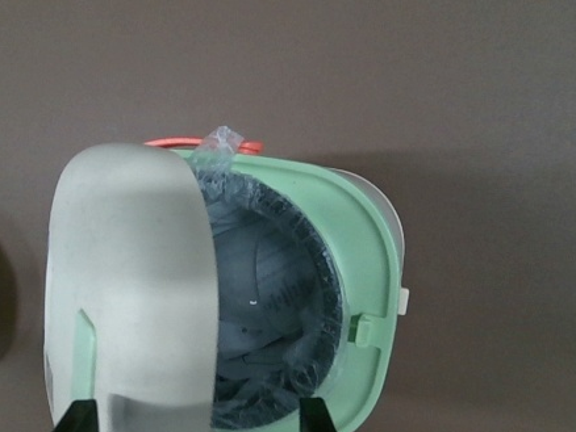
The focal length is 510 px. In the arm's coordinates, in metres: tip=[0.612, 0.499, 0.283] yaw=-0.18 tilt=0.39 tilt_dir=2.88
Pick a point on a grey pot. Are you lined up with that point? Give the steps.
Grey pot: at (275, 311)
Spot straight below the gripper: (202, 405)
Error right in the picture ≈ -0.007 m, ignoring height (the point only appears right of the landing spot because of the viewpoint)
Error up in the picture ≈ 0.006 m
Picture right, in the arm's axes = (cos(yaw), sin(yaw)) = (cos(-0.18), sin(-0.18)) = (0.984, -0.179)
Picture up, in the arm's axes = (-sin(yaw), cos(yaw)) = (0.179, 0.984)
Move = error right × picture right + error up × picture up = -0.007 × (0.984, -0.179) + 0.006 × (0.179, 0.984) = (-0.006, 0.007) m
Target = tip + move = (0.612, 0.499) + (-0.006, 0.007) = (0.606, 0.506) m
Length of the move = √((-0.006)² + 0.007²) = 0.009 m
Lined up (within 0.02 m)? 0.009 < 0.02, so yes
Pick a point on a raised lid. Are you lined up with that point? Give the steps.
Raised lid: at (130, 336)
Spot straight below the gripper: (202, 405)
Error right in the picture ≈ -0.015 m
Error up in the picture ≈ 0.025 m
Picture right, in the arm's axes = (cos(yaw), sin(yaw)) = (cos(-0.18), sin(-0.18)) = (0.984, -0.179)
Picture up, in the arm's axes = (-sin(yaw), cos(yaw)) = (0.179, 0.984)
Move = error right × picture right + error up × picture up = -0.015 × (0.984, -0.179) + 0.025 × (0.179, 0.984) = (-0.010, 0.027) m
Target = tip + move = (0.612, 0.499) + (-0.010, 0.027) = (0.602, 0.526) m
Length of the move = √((-0.010)² + 0.027²) = 0.029 m
Lined up (within 0.02 m)? 0.029 ≥ 0.02, so no
